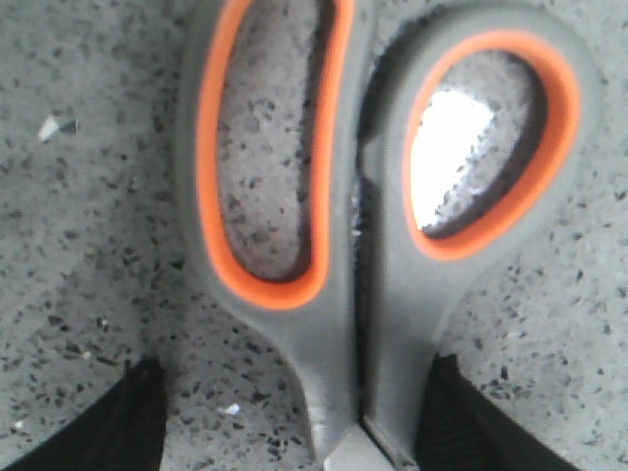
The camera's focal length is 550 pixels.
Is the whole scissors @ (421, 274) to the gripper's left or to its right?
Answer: Relative to my fingers, the whole scissors @ (421, 274) is on my right.
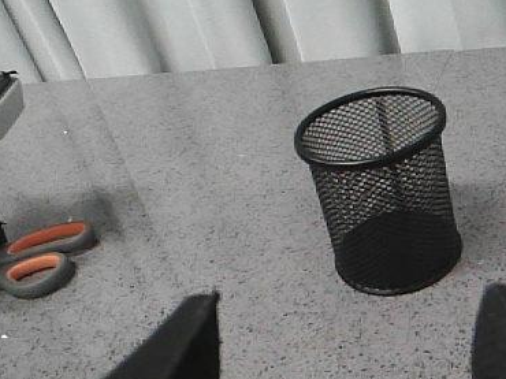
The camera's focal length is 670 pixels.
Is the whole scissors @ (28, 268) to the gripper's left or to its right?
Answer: Relative to my fingers, the whole scissors @ (28, 268) is on my left.
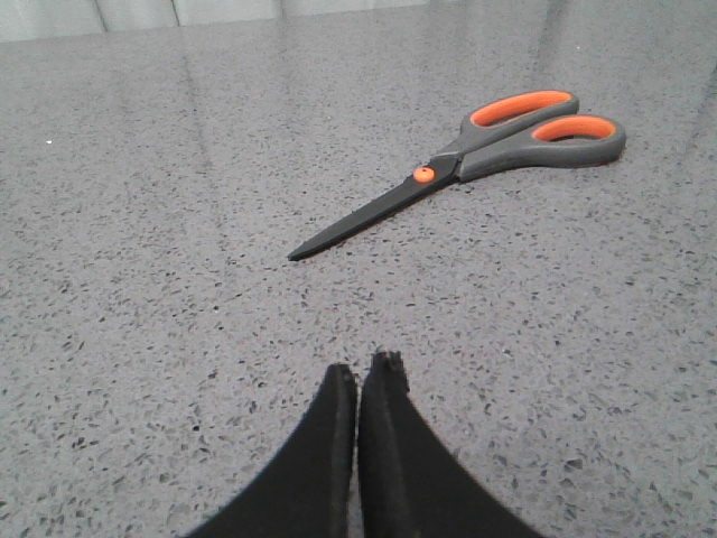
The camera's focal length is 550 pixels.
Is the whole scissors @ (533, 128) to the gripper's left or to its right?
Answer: Relative to my fingers, the whole scissors @ (533, 128) is on my right.
